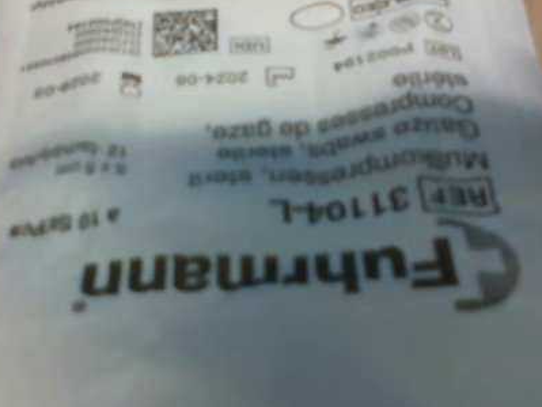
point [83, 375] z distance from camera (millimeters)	71
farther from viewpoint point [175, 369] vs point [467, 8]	point [467, 8]
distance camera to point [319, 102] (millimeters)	92
